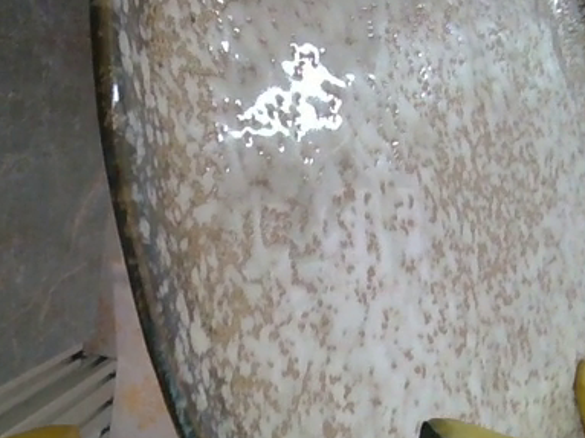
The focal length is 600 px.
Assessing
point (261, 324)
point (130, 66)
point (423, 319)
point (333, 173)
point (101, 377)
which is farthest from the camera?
point (101, 377)

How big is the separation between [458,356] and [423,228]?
3.4cm

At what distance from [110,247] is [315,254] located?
507mm

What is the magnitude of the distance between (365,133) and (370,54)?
0.019m

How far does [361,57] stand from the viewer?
0.450 feet

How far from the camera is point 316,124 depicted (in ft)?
0.398

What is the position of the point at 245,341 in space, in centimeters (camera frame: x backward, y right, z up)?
(-9.7, -0.8, -2.0)

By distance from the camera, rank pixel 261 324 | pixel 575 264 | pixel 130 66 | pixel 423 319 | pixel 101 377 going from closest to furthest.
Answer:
pixel 130 66 → pixel 261 324 → pixel 423 319 → pixel 575 264 → pixel 101 377

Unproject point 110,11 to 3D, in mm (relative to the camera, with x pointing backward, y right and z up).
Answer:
(-70, -22, 25)

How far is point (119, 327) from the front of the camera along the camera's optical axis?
60.4 centimetres

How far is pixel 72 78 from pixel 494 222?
34.7 cm

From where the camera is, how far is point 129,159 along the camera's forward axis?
7.0 centimetres

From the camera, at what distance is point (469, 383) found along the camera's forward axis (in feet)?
0.516

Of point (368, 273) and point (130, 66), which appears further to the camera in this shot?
point (368, 273)

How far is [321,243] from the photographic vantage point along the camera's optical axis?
0.394ft

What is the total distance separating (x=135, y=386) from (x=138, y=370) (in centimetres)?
1.8

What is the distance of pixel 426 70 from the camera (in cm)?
16.1

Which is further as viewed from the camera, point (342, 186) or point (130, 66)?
point (342, 186)

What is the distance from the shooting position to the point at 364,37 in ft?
0.456

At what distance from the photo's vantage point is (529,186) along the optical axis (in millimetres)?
202

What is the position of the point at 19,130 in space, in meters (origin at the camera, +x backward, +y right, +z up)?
(-0.376, -0.176, 0.057)

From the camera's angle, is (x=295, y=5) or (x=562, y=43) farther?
(x=562, y=43)

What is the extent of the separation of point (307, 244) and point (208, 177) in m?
0.029
